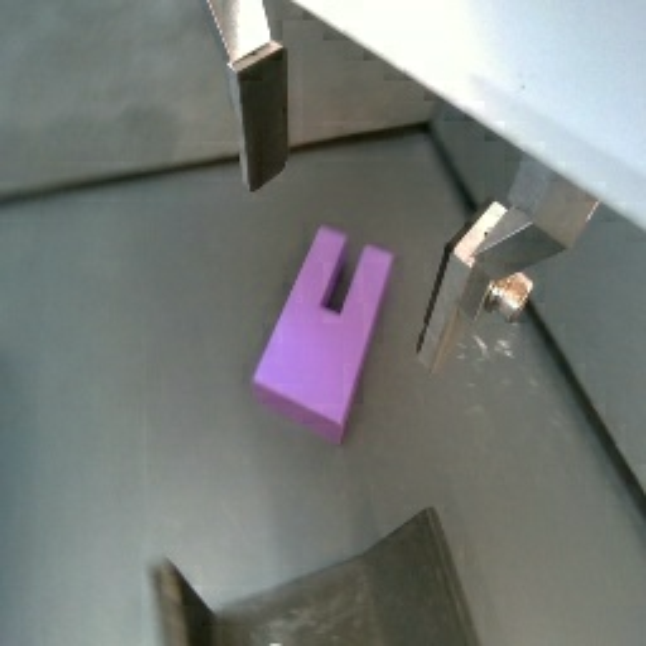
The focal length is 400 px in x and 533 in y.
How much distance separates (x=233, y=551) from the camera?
19.2 centimetres

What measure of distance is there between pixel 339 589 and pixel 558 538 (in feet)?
0.377

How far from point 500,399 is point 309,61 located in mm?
246

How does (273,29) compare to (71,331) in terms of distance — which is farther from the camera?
(273,29)

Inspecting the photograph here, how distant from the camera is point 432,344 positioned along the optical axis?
128mm

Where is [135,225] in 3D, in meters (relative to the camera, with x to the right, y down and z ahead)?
(-0.135, -0.056, 0.295)

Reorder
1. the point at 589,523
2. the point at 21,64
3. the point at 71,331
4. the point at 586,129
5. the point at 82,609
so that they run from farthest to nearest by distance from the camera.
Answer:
the point at 21,64
the point at 71,331
the point at 589,523
the point at 82,609
the point at 586,129

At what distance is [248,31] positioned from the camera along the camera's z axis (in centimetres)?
13.4

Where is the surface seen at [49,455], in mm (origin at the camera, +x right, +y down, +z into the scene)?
(-144, 53, 211)

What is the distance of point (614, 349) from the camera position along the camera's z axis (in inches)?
8.79

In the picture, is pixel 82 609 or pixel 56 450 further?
pixel 56 450

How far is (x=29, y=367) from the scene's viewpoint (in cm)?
23.6

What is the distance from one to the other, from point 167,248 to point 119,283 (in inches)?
1.48

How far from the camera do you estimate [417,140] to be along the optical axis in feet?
1.169

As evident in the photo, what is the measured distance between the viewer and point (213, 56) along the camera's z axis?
0.311m

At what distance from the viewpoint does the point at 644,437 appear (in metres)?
0.206

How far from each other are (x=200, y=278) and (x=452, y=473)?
0.607ft

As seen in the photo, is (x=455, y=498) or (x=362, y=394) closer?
(x=455, y=498)

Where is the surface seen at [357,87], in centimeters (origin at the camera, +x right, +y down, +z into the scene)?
(3.6, -15.3, 33.6)

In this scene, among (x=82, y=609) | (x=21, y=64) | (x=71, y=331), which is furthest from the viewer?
(x=21, y=64)

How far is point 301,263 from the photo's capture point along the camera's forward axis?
0.282 meters

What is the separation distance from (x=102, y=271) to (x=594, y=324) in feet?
1.044

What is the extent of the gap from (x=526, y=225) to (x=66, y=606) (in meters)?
0.217
